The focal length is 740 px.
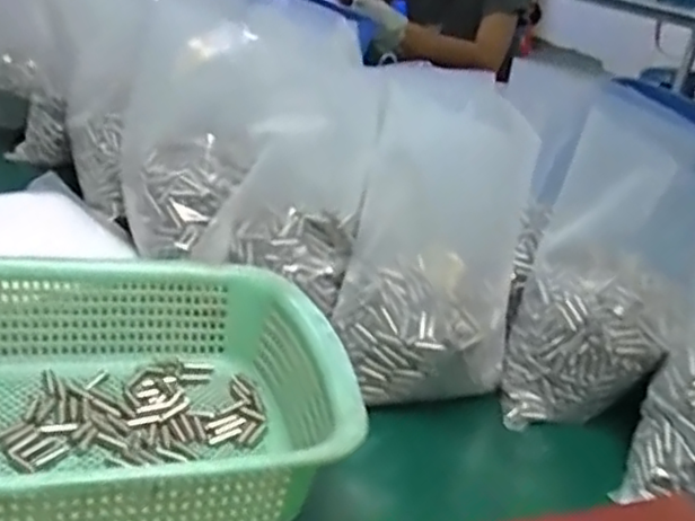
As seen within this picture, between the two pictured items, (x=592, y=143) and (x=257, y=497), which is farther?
(x=592, y=143)

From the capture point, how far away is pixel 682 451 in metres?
0.472

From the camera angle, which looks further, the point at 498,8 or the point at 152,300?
the point at 498,8

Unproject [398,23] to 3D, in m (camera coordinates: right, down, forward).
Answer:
(0.104, -0.482, 1.507)

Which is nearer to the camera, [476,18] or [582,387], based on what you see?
[582,387]

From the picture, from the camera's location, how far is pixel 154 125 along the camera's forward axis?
0.676 m

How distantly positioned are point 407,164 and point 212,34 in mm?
257

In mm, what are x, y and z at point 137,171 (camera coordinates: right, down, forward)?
(-189, -80, 675)

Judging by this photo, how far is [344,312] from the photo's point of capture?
52.7cm

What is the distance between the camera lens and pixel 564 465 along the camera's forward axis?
567 millimetres

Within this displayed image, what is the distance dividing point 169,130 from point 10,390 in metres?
0.279

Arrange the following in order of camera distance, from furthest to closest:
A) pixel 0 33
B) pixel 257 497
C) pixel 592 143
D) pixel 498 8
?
pixel 498 8 → pixel 0 33 → pixel 592 143 → pixel 257 497

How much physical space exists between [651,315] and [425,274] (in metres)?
0.165

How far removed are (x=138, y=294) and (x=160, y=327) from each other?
0.095ft

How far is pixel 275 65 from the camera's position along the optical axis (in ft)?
2.189

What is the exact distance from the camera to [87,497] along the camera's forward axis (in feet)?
1.108

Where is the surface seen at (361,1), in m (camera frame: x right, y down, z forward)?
(0.028, -0.510, 1.465)

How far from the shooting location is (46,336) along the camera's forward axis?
19.96 inches

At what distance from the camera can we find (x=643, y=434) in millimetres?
499

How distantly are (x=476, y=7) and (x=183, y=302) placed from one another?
48.47 inches

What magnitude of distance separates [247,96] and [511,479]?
396mm

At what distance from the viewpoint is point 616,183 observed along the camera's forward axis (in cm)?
50.5

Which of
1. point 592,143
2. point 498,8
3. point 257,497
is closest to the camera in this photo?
point 257,497
